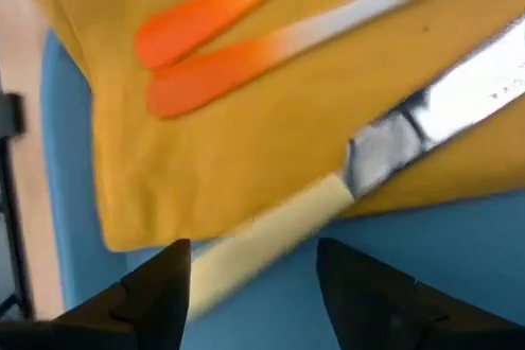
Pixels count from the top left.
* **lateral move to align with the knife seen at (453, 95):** right by 4.8 centimeters
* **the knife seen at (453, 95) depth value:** 8.5 centimeters
